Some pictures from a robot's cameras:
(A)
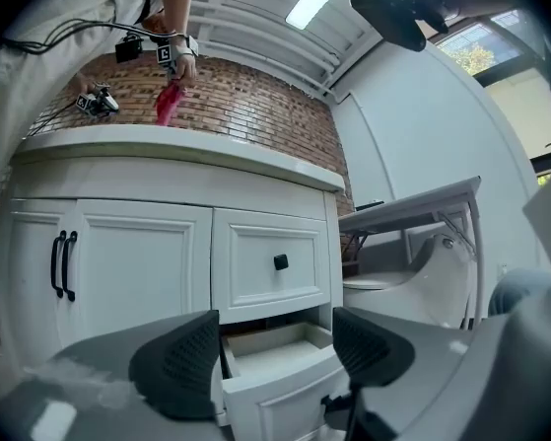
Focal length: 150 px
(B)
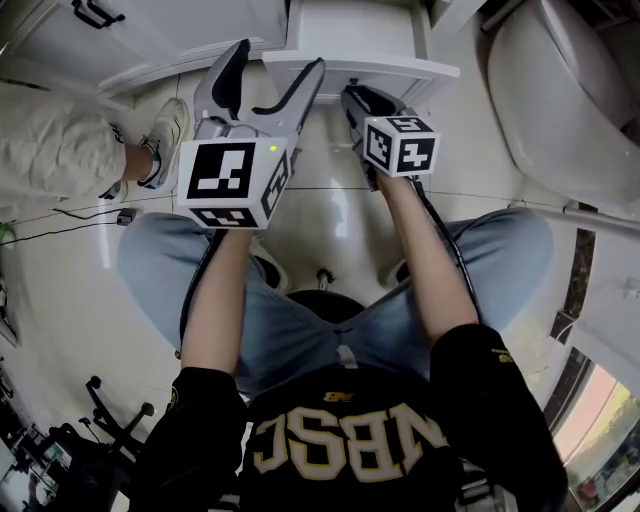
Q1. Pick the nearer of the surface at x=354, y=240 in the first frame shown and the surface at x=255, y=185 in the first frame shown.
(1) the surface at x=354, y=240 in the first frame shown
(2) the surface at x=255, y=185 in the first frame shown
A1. (2) the surface at x=255, y=185 in the first frame shown

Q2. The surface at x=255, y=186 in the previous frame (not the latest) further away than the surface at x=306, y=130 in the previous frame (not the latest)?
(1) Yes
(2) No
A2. (2) No

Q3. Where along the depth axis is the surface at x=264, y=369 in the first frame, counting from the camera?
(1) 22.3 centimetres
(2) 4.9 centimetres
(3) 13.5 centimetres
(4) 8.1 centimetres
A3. (1) 22.3 centimetres

